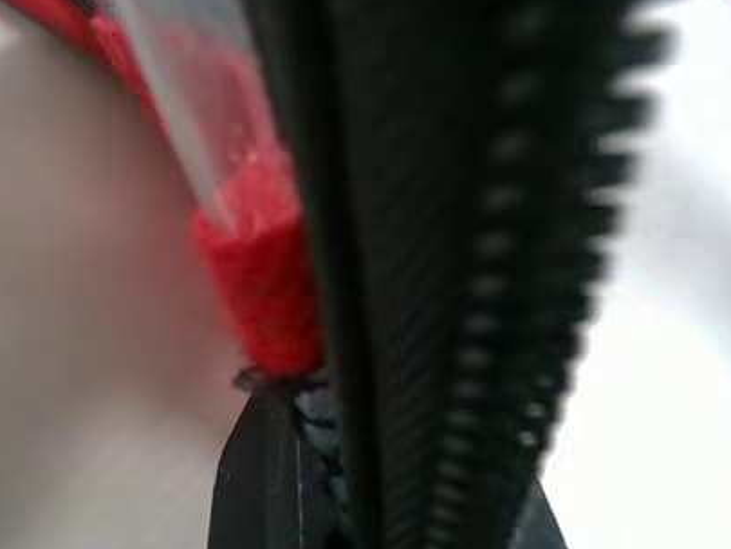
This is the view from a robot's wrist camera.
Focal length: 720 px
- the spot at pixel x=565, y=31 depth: 33 millimetres
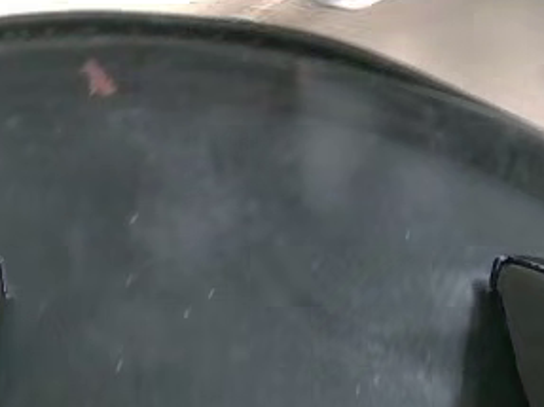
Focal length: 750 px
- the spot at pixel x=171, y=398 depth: 101 millimetres
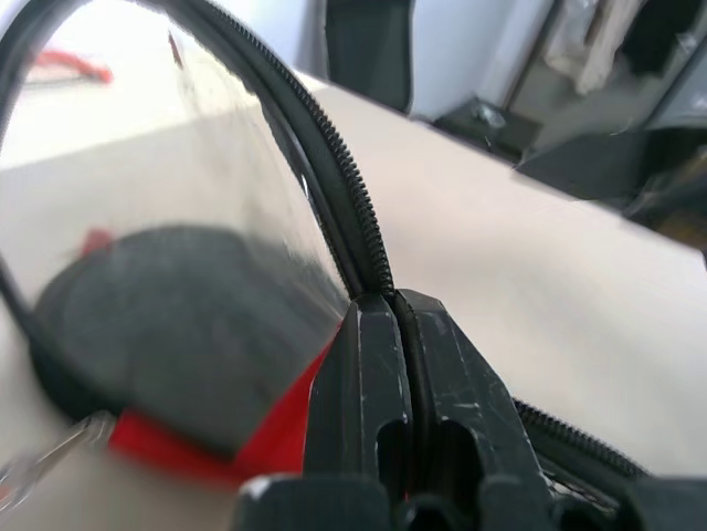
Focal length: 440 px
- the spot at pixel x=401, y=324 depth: 79 millimetres
